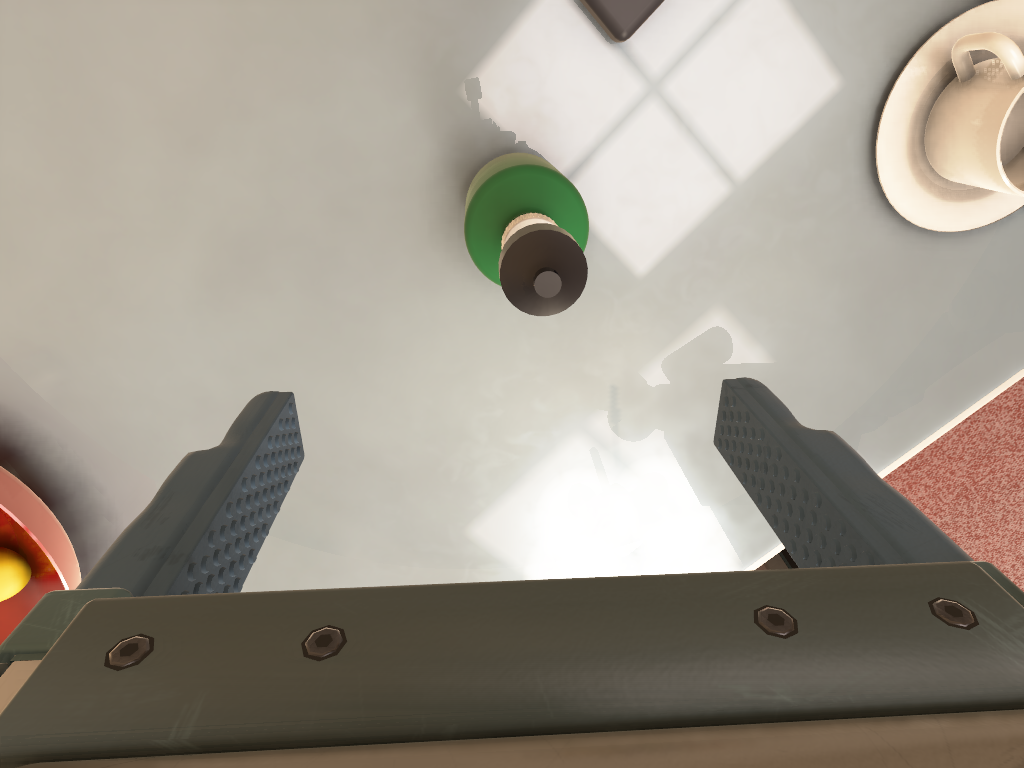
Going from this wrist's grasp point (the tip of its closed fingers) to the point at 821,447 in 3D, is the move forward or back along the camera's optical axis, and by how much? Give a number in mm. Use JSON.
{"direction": "back", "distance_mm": 36}

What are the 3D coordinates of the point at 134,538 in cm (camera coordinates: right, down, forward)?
(-6.3, 2.6, 10.3)

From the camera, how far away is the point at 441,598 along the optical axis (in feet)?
0.24

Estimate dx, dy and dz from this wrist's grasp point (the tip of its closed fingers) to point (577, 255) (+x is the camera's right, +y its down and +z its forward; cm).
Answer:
(3.5, -7.8, 16.4)

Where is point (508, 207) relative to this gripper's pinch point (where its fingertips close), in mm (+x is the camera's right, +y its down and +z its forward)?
(-2, -128, 250)

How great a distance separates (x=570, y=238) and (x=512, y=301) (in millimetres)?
46

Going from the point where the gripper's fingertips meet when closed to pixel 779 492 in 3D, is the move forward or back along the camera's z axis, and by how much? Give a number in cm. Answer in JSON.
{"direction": "back", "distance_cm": 3.3}

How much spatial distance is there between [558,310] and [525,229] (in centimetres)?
4.7

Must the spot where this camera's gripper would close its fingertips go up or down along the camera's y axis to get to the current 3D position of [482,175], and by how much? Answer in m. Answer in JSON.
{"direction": "up", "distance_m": 0.166}

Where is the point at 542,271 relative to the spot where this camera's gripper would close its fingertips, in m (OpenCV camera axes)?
(0.016, -0.066, 0.150)

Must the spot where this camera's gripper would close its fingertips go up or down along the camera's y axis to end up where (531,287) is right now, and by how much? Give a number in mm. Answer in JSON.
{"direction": "up", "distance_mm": 60}

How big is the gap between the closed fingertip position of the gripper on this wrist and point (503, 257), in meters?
0.18

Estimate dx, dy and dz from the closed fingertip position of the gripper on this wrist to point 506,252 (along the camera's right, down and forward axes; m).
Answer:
(-0.003, -0.079, 0.163)

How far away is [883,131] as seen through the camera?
51.0 centimetres

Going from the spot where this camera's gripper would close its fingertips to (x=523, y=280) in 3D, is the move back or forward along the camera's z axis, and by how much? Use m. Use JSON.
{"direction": "forward", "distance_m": 0.162}

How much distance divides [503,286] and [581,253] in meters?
0.04

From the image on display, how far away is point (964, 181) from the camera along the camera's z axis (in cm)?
50.5

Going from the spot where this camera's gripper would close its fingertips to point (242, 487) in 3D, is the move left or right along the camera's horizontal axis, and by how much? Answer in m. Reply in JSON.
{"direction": "left", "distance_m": 0.053}

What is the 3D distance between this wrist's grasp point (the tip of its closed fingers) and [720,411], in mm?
56

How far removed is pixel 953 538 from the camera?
1775 millimetres
